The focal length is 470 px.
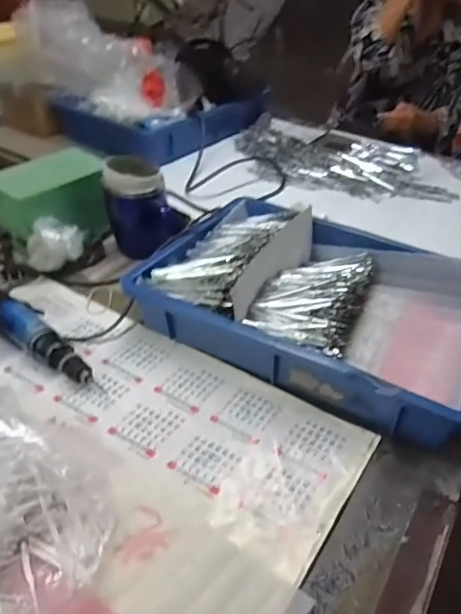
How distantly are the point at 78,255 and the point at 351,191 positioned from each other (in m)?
0.549

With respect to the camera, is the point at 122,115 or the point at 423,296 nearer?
the point at 423,296

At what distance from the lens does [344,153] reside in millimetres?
1067

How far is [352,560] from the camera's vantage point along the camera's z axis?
376 millimetres

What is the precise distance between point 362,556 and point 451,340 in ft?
1.018

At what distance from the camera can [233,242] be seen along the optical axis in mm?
659

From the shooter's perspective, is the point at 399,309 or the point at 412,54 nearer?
the point at 399,309

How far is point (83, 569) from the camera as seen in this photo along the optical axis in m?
0.384

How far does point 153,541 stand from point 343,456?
200mm

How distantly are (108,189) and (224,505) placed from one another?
476mm

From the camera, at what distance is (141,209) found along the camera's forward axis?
72.8cm

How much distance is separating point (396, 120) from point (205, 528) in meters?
1.074

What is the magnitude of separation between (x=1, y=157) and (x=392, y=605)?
1109mm

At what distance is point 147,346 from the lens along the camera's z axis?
0.611 meters

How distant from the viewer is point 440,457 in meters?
0.457

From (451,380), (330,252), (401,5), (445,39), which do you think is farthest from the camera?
(445,39)

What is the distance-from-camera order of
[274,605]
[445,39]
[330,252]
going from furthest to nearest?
1. [445,39]
2. [330,252]
3. [274,605]

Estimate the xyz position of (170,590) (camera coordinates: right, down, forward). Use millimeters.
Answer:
(-49, 234, 367)

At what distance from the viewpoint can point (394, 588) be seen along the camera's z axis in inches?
13.99

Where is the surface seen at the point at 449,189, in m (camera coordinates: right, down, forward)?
(0.472, -0.249, 0.986)

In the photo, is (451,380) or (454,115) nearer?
(451,380)

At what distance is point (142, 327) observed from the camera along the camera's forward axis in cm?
64.0

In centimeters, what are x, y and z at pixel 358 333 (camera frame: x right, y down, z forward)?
(17.1, 3.6, 60.7)
